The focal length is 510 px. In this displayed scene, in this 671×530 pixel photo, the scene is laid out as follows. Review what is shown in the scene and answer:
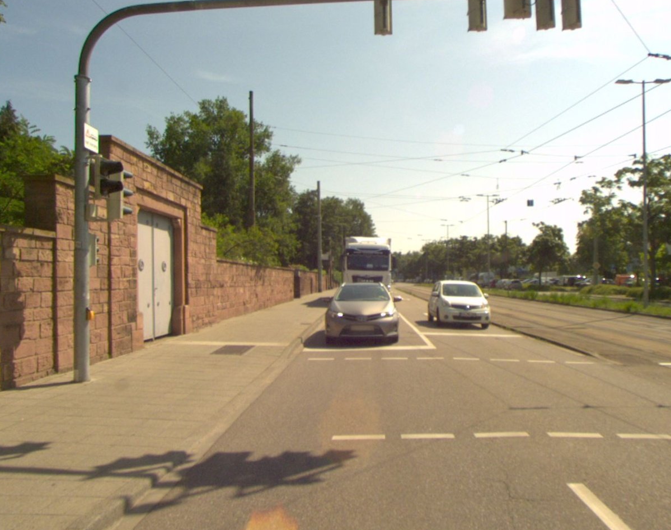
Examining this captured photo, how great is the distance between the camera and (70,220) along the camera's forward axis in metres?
6.85

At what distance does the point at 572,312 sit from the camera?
77.5 ft

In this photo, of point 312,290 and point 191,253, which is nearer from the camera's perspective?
point 191,253

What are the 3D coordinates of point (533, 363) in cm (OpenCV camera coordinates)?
(387, 193, 963)

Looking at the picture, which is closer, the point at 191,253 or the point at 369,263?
the point at 191,253

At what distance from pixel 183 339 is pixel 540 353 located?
8.41m

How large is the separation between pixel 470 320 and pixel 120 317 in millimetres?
10345

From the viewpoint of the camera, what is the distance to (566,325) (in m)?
17.4

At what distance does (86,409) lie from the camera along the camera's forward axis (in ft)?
21.2

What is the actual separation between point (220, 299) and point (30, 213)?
9006mm

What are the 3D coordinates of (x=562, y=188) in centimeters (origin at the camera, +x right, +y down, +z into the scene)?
(1153, -385, 2529)

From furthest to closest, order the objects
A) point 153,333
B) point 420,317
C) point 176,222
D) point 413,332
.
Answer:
point 420,317 > point 413,332 > point 176,222 > point 153,333

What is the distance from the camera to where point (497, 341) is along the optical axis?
1322 centimetres

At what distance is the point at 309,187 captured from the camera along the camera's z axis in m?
69.9

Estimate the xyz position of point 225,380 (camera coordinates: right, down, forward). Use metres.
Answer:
(-1.76, 1.88, 8.30)

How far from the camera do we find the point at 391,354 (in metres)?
10.8

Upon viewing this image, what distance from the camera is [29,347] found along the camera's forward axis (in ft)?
23.6

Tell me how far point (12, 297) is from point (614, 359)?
10.5 meters

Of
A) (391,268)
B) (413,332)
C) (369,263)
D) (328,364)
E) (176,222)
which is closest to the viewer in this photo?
(328,364)

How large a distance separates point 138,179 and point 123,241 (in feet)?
4.69

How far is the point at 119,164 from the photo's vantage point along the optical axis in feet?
31.7

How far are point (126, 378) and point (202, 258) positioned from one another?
20.6ft

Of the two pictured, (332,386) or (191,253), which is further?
(191,253)
